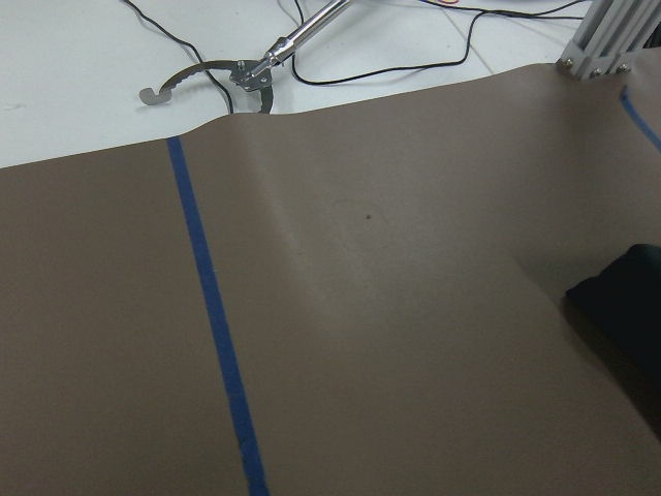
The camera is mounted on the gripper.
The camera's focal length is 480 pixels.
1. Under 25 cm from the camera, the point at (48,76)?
no
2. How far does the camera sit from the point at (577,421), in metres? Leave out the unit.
0.284
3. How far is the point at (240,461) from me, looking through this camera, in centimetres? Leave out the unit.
25.9
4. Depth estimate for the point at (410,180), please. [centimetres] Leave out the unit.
37.4
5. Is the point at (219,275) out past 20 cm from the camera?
yes
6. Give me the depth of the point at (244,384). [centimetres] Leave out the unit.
28.0
